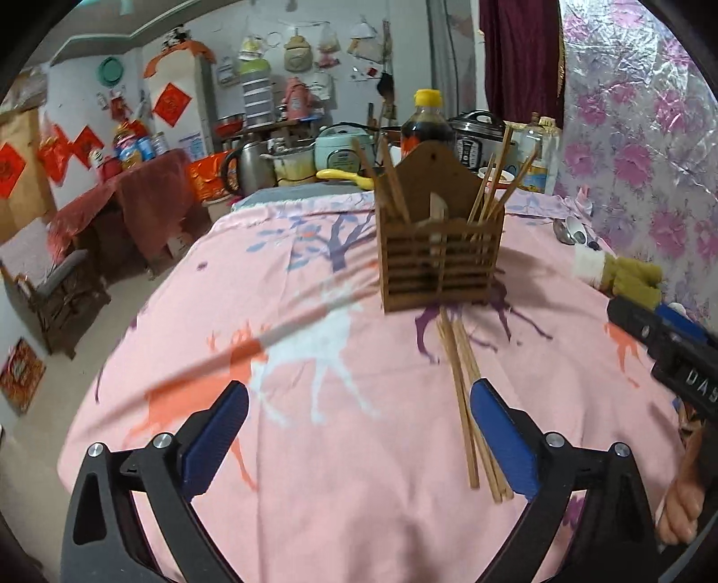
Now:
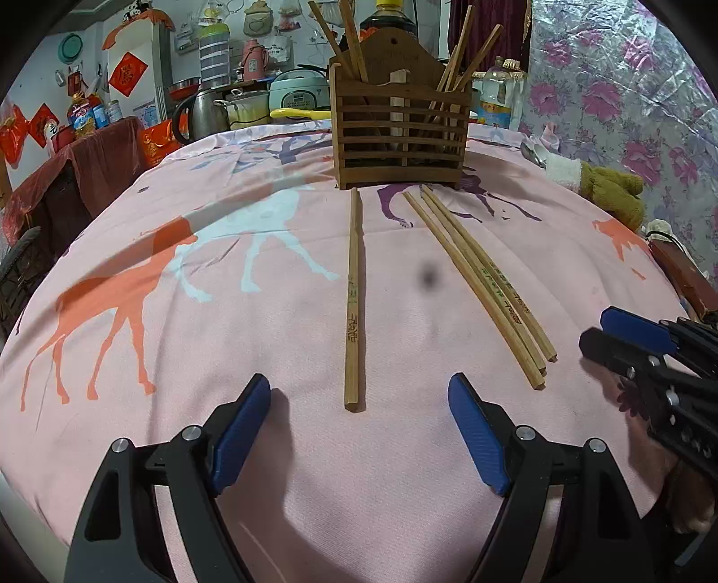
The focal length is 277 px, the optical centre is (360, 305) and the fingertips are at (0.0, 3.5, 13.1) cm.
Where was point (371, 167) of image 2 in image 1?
[411, 294]
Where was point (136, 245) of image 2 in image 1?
[216, 358]
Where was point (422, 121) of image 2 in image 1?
[457, 252]
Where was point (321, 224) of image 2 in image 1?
[369, 358]
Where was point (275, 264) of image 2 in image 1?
[335, 398]
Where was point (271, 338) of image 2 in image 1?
[336, 467]
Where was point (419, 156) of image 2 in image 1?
[453, 282]
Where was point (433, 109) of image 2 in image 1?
[467, 240]
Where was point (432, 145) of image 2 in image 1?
[465, 272]
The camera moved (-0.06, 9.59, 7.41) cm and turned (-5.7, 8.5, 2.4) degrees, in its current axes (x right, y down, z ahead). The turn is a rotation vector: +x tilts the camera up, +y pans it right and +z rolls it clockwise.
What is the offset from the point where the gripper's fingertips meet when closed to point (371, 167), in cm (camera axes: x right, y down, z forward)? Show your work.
Match in image 1: (411, 294)
Lens distortion: too large to triangulate
Depth ≈ 26.0 cm
Right of the camera ≈ 1.2 cm
Down from the camera ≈ -14.3 cm
From the fingertips = (right, down, depth) - fingertips = (1.2, -14.3, 26.0) - (0.0, 3.5, 13.1) = (1.2, -17.8, 12.9) cm
Between the fingers? no
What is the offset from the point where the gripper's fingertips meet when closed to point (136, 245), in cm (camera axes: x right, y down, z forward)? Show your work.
Match in image 1: (216, 358)
Lens distortion: too large to triangulate
Depth ≈ 18.6 cm
Right of the camera ≈ -20.4 cm
Down from the camera ≈ -5.4 cm
From the fingertips = (right, down, depth) - fingertips = (-20.4, -5.4, 18.6) - (0.0, 3.5, 13.1) = (-20.4, -8.9, 5.5) cm
Between the fingers? no
